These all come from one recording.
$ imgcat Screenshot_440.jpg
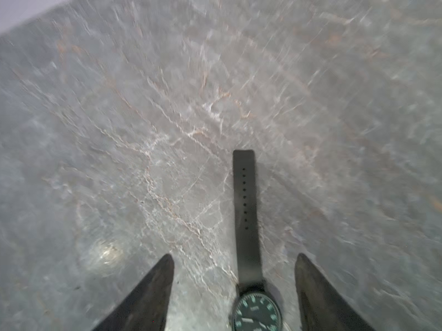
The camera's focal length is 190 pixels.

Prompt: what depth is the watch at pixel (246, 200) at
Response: about 17.1cm

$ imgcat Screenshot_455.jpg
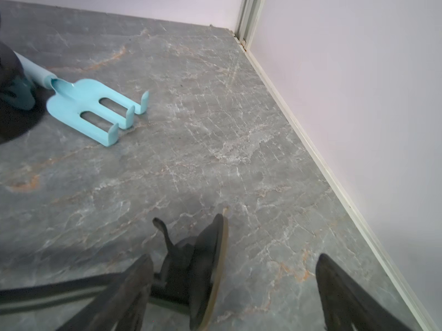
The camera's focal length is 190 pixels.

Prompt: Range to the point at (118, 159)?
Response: about 20.5cm

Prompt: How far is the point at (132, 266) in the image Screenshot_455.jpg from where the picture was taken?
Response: about 8.5cm

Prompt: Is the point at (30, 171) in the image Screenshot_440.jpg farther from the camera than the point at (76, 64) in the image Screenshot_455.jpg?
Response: no

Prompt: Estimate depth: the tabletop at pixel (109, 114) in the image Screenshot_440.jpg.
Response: about 19.6cm

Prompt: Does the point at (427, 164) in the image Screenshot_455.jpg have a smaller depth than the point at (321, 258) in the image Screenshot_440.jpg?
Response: no

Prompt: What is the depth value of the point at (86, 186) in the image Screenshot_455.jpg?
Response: about 18.3cm

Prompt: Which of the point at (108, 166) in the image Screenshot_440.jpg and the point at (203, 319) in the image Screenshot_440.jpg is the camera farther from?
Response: the point at (108, 166) in the image Screenshot_440.jpg

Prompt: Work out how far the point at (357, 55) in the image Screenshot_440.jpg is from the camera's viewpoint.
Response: about 19.9cm

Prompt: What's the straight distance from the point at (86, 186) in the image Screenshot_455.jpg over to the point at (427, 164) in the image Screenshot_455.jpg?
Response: about 35.6cm

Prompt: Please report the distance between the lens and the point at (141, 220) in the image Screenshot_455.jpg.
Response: about 17.9cm

